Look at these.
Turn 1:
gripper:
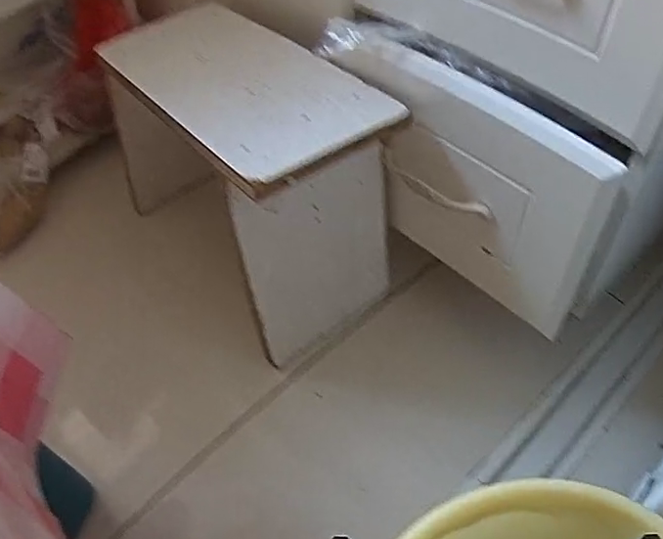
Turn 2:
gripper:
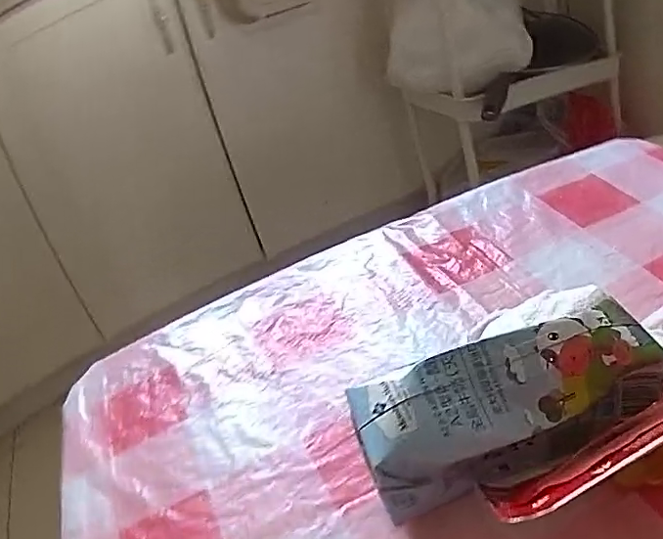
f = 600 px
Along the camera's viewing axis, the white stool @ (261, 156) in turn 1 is 20 in out.
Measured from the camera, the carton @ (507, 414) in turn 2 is 9 in away.
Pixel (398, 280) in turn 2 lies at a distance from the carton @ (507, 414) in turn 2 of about 7 in.
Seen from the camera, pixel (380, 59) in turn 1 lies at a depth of 22 in.
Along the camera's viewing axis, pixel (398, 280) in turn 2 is 15 in out.
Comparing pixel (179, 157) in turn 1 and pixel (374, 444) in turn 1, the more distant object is pixel (179, 157) in turn 1.
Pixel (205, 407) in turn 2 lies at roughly 14 in from the camera.
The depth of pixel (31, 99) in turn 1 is 34 in.
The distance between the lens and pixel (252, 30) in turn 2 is 40 in.
